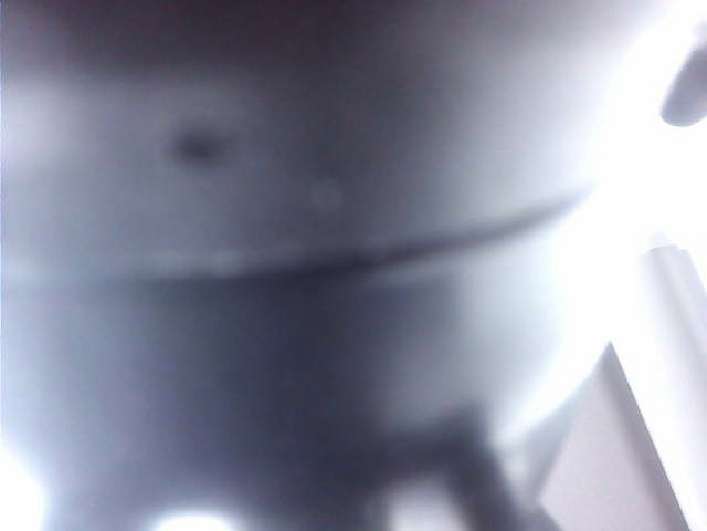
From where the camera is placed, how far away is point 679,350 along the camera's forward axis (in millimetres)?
378

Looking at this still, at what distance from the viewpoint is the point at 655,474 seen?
0.395 m

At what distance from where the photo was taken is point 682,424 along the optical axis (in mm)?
378

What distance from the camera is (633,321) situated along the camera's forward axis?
39.0cm

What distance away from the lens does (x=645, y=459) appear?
399 millimetres

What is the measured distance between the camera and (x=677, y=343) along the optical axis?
0.379m

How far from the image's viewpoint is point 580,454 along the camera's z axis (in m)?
0.419

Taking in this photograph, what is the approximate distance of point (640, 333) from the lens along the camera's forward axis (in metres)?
0.388
